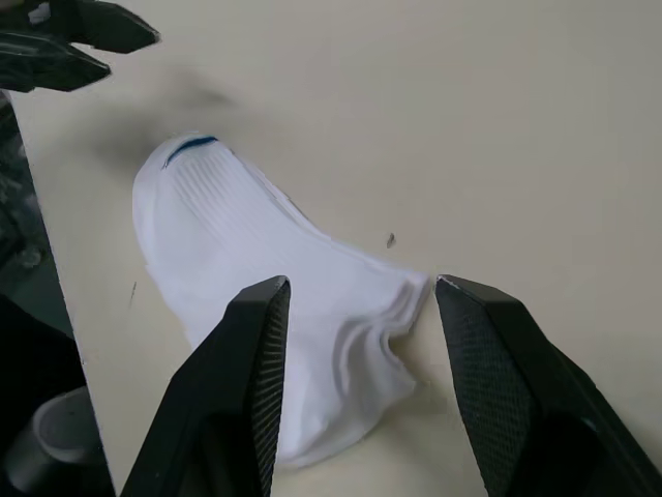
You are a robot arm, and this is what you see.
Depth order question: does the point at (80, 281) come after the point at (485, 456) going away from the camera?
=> yes
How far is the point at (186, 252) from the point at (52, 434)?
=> roughly 23.0 cm
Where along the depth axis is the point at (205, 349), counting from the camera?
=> roughly 6.8 cm
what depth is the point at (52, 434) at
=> roughly 32.2 cm
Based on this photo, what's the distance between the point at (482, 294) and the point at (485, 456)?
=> roughly 3.0 cm
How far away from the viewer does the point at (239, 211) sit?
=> roughly 22.4 cm
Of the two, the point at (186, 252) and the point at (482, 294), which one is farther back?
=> the point at (186, 252)
